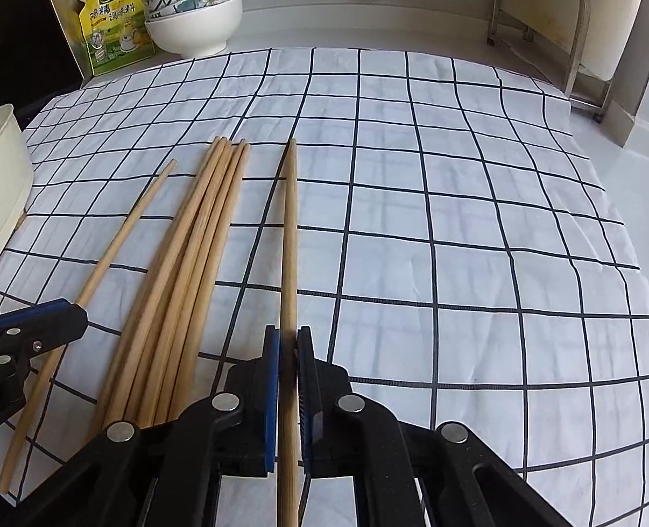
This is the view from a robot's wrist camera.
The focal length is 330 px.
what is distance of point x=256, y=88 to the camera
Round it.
28 cm
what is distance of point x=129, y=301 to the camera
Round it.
15 cm
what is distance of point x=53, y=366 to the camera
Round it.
13 cm
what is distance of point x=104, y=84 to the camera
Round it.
33 cm
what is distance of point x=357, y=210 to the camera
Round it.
19 cm
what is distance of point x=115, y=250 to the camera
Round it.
17 cm
